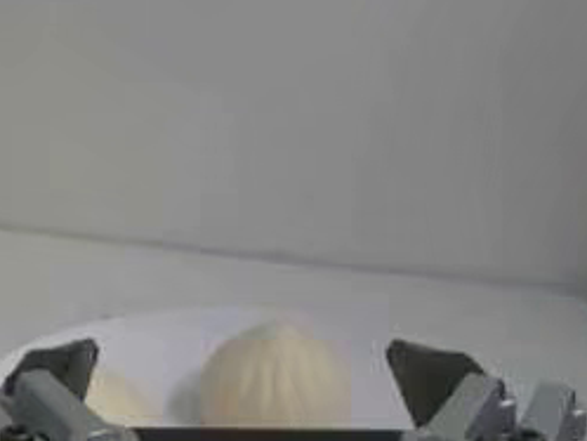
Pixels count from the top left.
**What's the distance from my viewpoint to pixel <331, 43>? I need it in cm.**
60.0 cm

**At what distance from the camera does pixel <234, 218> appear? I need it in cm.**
64.9 cm

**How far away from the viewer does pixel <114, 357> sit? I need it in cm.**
43.5 cm

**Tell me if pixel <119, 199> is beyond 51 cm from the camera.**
yep

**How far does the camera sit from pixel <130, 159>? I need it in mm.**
635 mm

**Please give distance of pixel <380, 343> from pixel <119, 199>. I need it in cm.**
25.6 cm

